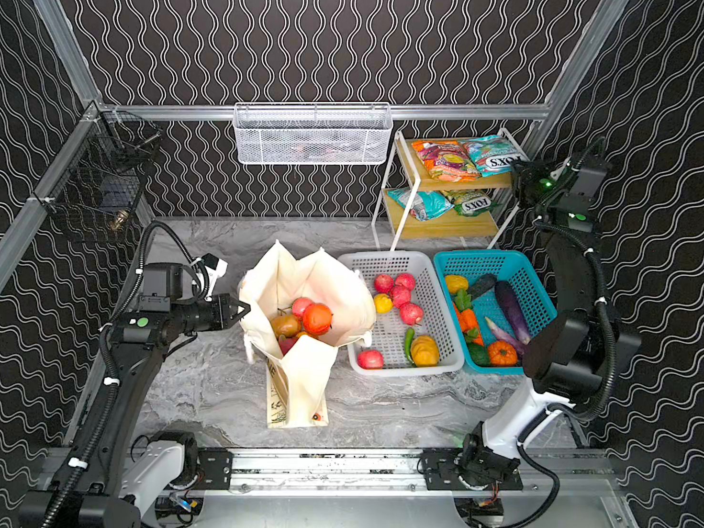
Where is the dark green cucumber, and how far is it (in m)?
(480, 286), 1.021 m
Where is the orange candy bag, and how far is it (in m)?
(447, 161), 0.832 m
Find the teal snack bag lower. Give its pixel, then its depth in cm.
(421, 206), 101.0 cm
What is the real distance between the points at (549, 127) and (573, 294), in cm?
66.7
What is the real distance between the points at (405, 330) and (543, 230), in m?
0.433
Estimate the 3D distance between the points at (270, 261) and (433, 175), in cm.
42.1
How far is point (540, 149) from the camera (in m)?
1.011
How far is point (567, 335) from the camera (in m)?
0.484
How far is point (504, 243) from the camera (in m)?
1.191
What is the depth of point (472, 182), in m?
0.838
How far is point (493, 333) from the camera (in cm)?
94.4
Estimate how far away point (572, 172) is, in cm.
62.6
